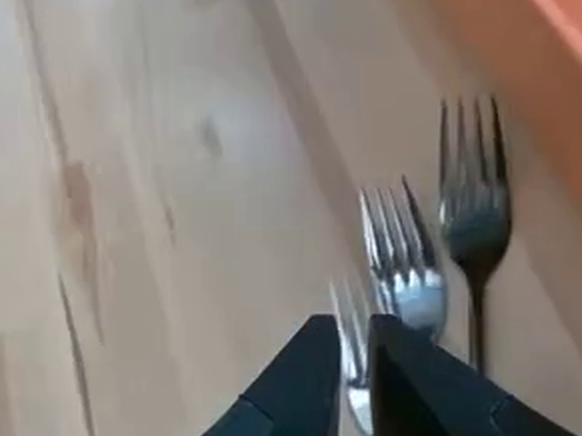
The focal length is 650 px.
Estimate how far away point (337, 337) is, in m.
0.094
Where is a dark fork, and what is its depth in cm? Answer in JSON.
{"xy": [471, 203], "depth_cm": 23.0}
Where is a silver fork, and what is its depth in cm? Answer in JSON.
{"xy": [401, 253], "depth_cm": 23.3}
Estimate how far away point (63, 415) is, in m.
0.254
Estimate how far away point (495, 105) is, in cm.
24.1
